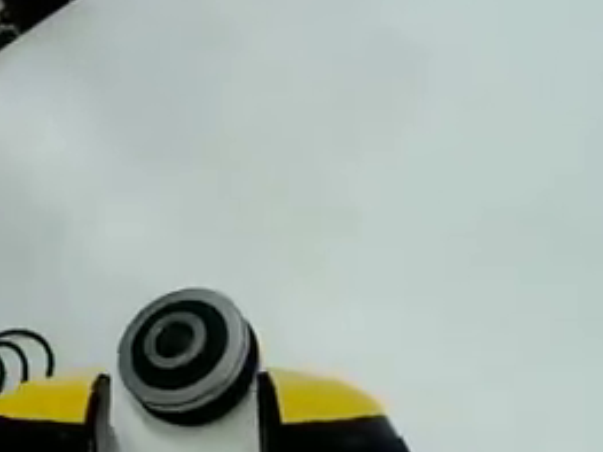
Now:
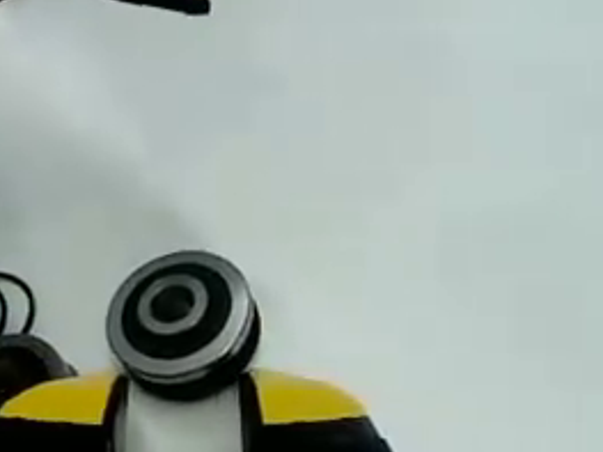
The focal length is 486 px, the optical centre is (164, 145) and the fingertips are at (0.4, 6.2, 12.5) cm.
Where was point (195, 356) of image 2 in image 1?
[199, 384]
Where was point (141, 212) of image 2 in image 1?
[138, 253]
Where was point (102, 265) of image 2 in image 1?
[109, 310]
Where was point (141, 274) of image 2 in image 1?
[145, 314]
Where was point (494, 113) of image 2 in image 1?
[463, 108]
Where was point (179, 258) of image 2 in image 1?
[179, 296]
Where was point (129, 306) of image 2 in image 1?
[136, 344]
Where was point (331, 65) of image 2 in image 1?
[301, 82]
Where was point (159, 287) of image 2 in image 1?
[162, 325]
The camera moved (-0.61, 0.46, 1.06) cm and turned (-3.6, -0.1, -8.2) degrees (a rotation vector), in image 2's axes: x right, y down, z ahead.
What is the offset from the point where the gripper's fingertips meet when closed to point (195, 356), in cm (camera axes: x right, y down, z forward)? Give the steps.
Same point in image 1: (199, 384)
Lens distortion: noticeable, but triangulation still works here
Corrected for the turn = (199, 384) rotated by (3.6, 0.1, 8.2) degrees = (168, 350)
Parallax in x = 168 - 195 = -27 px
Pixels from centre = 168 - 164 = 4 px
Depth = (focal length × move right - pixels from centre × move ahead) / parallax = (486 × (-0.61) - 4 × 1.06) / (-27) = (-296.46 - 4.24) / (-27) = -300.7 / (-27) = 11.1 cm
Right of the camera ≈ 0.8 cm
Down from the camera ≈ 5.2 cm
Offset = (right, down, depth) - fingertips = (0.8, 5.2, 11.1) - (0.4, 6.2, 12.5) = (0.4, -1.0, -1.4) cm
Between the fingers? maybe
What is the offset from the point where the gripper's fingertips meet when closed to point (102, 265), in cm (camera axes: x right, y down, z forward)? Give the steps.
Same point in image 1: (109, 310)
Lens distortion: too large to triangulate
Depth by eye ≈ 17.2 cm
Right of the camera = (x - centre x) × depth / focal length = (102 - 164) × 17.2 / 486 = -2.2 cm
Down from the camera = (y - centre y) × depth / focal length = (265 - 145) × 17.2 / 486 = 4.2 cm
Offset = (right, down, depth) - fingertips = (-2.2, 4.2, 17.2) - (0.4, 6.2, 12.5) = (-2.6, -2.0, 4.7) cm
Between the fingers? no
